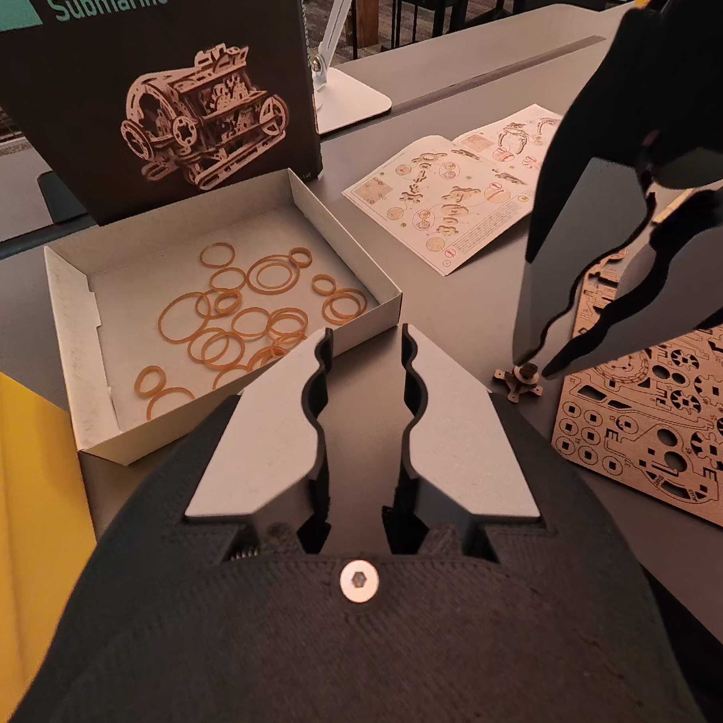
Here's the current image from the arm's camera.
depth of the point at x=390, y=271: 0.256 m.
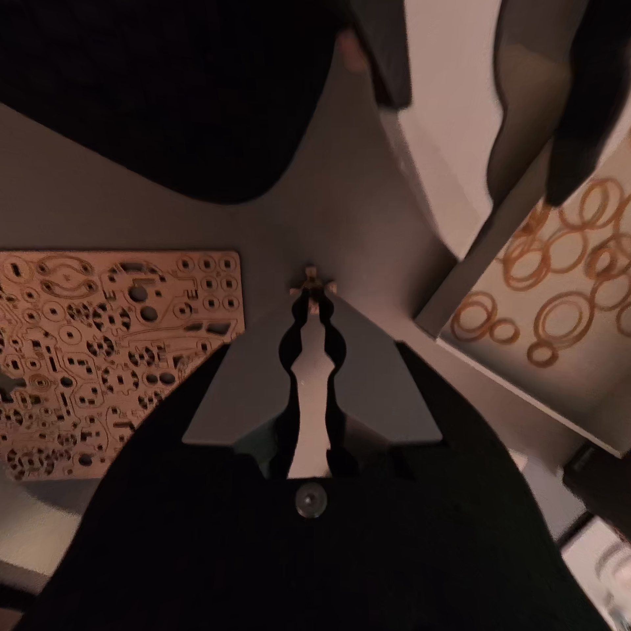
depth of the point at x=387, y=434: 0.066 m.
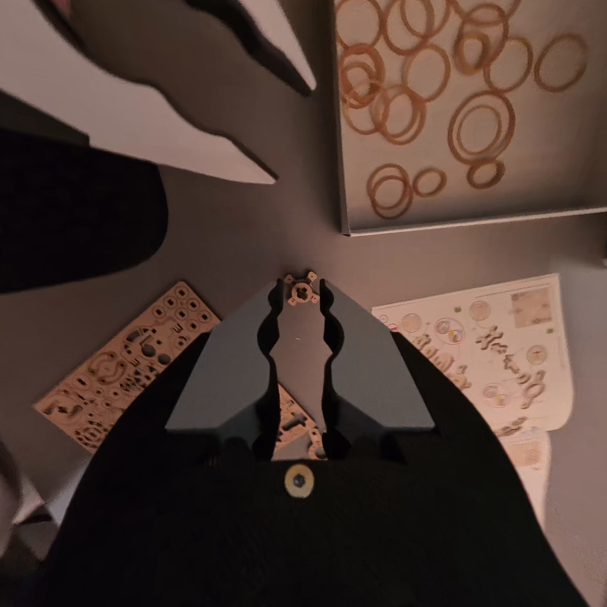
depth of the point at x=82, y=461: 0.239 m.
